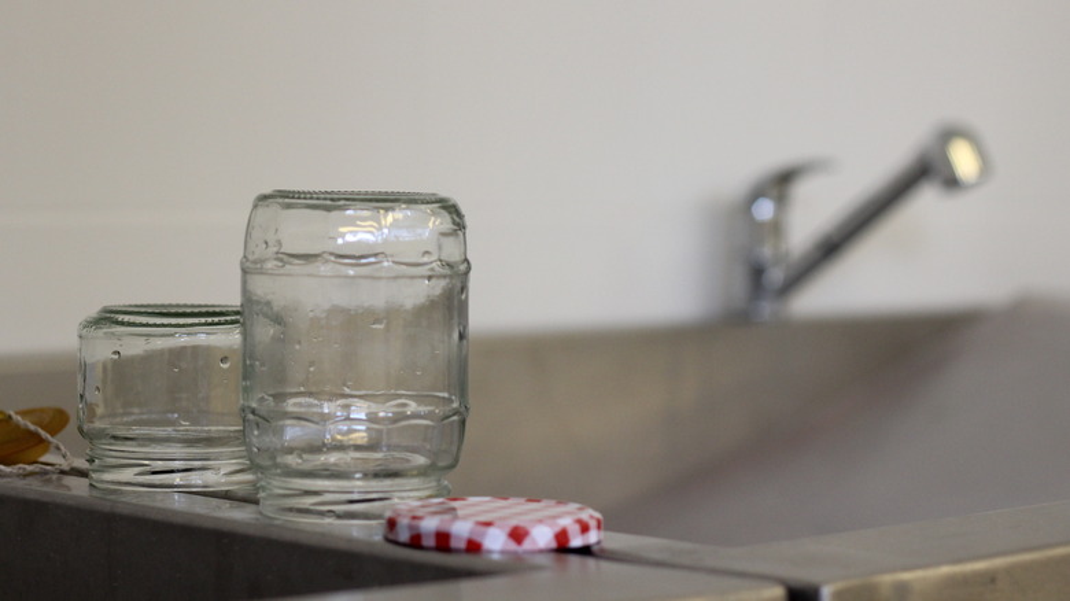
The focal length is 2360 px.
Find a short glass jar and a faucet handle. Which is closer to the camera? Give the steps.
Short glass jar: pixel (162, 397), depth ≈ 88.7 cm
Faucet handle: pixel (779, 185), depth ≈ 180.2 cm
Compare the depths: 88.7 < 180.2
Closer to the camera: short glass jar
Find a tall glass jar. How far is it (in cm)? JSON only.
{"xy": [354, 350], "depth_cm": 82.2}
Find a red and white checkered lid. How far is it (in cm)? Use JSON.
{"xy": [494, 524], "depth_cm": 74.5}
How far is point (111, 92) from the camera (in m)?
1.412
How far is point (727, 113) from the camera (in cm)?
185.7
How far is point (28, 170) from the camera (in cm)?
136.8
